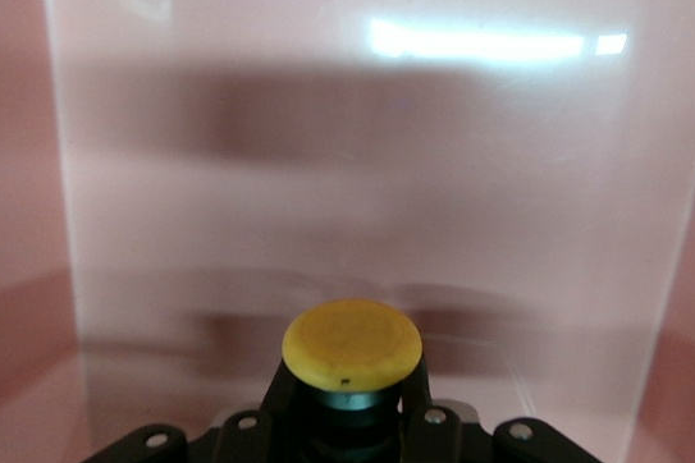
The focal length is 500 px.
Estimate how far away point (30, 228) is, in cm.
16.3
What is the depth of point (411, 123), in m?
0.166
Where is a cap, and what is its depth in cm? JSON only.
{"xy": [353, 343], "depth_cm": 14.3}
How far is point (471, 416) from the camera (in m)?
0.168
